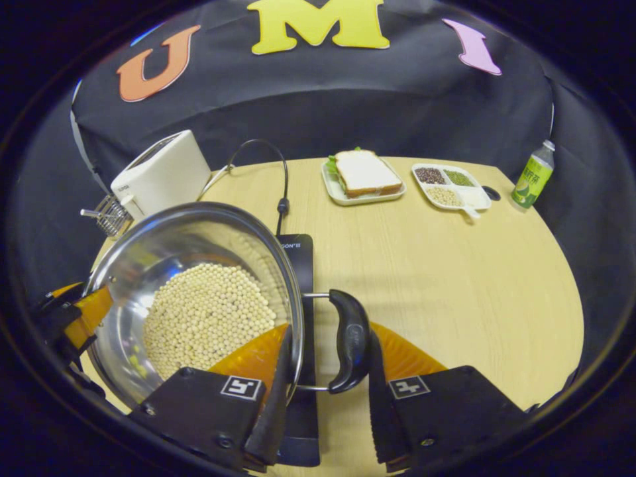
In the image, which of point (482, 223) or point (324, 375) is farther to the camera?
point (482, 223)

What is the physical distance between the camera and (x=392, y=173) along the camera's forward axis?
0.387 meters

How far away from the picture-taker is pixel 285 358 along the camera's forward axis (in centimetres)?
9.5

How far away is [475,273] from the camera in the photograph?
26.7 centimetres

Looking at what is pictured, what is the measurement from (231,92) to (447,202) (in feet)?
1.969

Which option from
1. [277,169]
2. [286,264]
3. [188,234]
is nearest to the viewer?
[286,264]

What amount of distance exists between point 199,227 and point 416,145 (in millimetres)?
647

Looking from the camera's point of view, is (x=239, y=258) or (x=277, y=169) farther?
(x=277, y=169)

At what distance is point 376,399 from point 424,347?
0.196 meters

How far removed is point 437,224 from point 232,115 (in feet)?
1.919

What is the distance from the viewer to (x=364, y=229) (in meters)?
0.348

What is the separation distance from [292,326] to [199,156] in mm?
499

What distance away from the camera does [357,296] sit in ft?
0.891

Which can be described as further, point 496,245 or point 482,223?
point 482,223

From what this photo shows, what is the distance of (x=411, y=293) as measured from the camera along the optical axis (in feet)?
0.867

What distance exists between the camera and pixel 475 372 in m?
0.055

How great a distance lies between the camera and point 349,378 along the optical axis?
0.095 metres

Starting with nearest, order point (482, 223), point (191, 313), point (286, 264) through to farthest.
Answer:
point (286, 264)
point (191, 313)
point (482, 223)

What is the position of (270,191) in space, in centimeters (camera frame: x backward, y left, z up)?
(-43.3, 10.0, 11.4)

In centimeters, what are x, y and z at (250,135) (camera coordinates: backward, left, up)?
(-52.1, 19.3, 33.3)

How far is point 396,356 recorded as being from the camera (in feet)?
0.294

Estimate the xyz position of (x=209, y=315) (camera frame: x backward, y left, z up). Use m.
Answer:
(-0.200, 0.121, -0.096)

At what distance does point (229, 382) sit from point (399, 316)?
0.771ft
